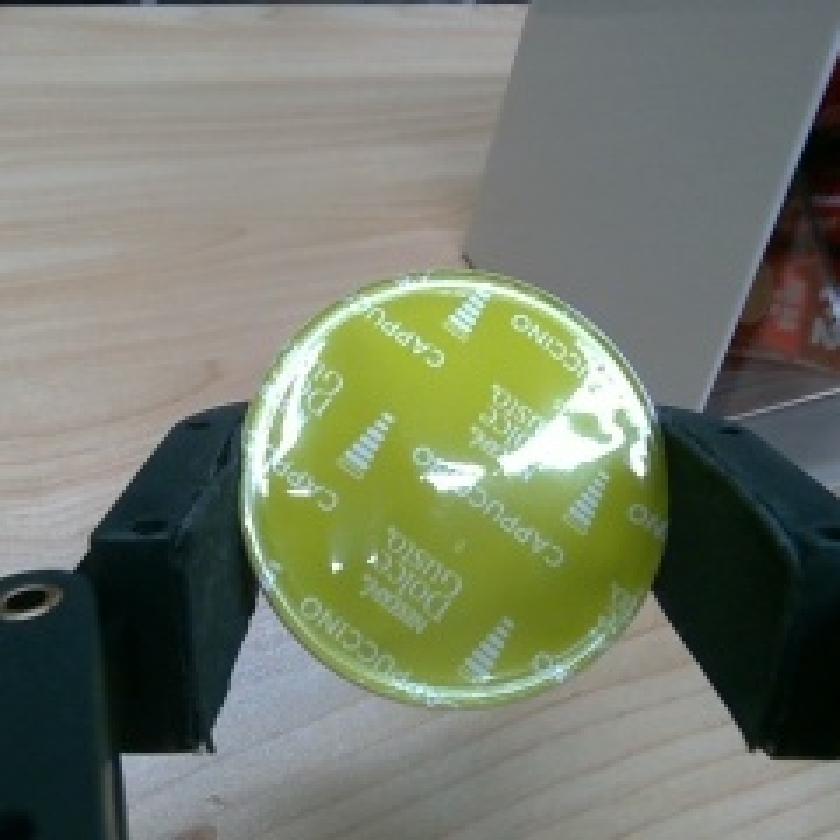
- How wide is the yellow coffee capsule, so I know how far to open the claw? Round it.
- 5 cm
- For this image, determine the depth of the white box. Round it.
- 17 cm
